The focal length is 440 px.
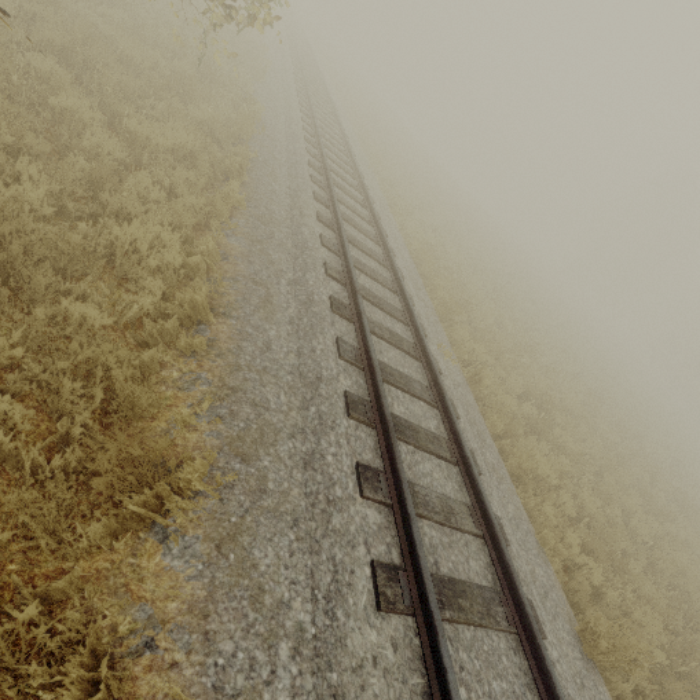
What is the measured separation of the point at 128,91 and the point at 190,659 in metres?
9.05

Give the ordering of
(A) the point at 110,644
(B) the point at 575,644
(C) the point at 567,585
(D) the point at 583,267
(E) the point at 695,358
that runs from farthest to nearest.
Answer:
1. (D) the point at 583,267
2. (E) the point at 695,358
3. (C) the point at 567,585
4. (B) the point at 575,644
5. (A) the point at 110,644

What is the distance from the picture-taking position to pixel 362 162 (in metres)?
18.2

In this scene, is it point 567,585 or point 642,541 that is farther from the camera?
point 642,541

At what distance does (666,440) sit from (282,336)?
24.5 metres

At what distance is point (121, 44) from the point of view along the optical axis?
9030 mm

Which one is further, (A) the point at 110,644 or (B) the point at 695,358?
(B) the point at 695,358

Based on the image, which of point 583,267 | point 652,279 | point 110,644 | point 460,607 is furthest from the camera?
point 583,267

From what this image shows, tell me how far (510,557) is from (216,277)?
515 cm

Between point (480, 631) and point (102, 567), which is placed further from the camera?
point (480, 631)

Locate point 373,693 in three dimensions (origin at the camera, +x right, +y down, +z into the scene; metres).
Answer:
(0.17, 2.51, 3.04)

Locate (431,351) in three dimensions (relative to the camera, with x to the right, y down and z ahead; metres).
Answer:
(1.56, 0.06, 8.53)

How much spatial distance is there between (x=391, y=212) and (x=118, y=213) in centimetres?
1118

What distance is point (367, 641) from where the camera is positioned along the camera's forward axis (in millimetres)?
3306

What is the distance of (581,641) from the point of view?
5540 mm

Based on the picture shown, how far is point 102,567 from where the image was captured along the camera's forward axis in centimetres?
301

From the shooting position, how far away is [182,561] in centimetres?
311

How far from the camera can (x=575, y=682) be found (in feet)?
15.9

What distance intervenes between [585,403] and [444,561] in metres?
14.6

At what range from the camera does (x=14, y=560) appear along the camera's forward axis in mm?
2814

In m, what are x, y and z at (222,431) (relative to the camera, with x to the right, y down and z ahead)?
(-1.20, 0.78, 4.08)

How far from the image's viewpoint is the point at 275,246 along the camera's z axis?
24.5 feet
